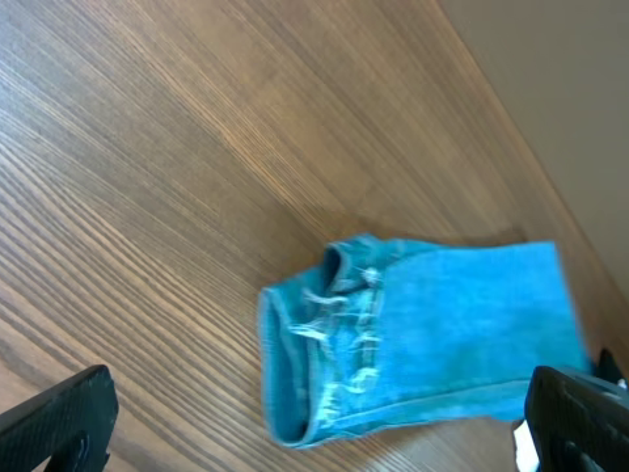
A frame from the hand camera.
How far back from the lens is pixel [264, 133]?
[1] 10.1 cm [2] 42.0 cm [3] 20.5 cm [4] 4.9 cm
2
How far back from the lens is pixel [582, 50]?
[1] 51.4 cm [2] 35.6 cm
1
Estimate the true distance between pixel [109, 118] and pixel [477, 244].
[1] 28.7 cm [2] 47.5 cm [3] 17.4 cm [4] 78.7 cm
2
